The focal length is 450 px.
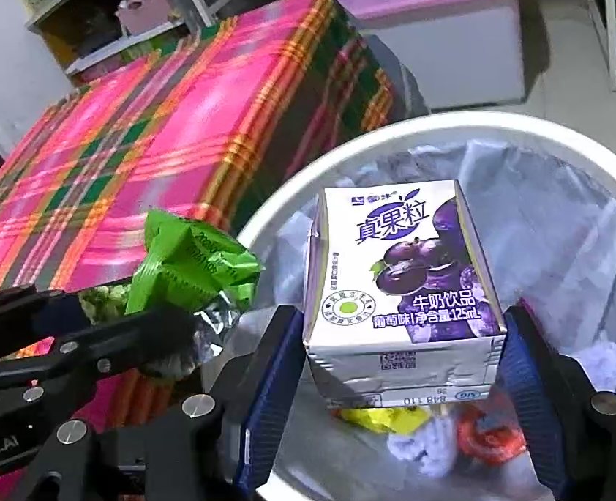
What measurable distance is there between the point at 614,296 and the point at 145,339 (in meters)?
0.235

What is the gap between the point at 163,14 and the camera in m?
1.101

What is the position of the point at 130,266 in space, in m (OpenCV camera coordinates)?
(-0.112, 0.012, 0.267)

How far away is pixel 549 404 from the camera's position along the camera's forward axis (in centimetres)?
7.2

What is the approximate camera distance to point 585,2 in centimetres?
103.9

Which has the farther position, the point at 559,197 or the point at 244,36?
the point at 244,36

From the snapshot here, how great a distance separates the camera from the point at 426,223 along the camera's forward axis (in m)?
0.133

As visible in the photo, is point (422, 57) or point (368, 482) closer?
point (368, 482)

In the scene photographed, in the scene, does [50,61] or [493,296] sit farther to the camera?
[50,61]

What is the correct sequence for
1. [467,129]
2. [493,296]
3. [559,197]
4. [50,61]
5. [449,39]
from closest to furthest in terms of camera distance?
1. [493,296]
2. [559,197]
3. [467,129]
4. [449,39]
5. [50,61]

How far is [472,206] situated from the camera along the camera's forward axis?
0.288 metres

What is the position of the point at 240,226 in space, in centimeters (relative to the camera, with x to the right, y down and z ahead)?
(-4.4, -1.5, 29.2)

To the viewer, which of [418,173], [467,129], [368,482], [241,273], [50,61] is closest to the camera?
[241,273]

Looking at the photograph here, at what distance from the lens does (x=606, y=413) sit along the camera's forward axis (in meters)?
0.064

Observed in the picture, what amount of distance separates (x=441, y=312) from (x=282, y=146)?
26.0 centimetres

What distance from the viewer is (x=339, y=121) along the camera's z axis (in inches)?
17.53

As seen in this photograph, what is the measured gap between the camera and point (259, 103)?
0.332m

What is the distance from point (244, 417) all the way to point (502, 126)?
0.760 ft

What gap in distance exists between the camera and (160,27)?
1.135m

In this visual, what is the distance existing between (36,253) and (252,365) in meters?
0.347

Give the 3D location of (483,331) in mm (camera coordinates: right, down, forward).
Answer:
(42, 20, 102)

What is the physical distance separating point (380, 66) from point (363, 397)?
0.497 metres

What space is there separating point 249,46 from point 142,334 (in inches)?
13.90
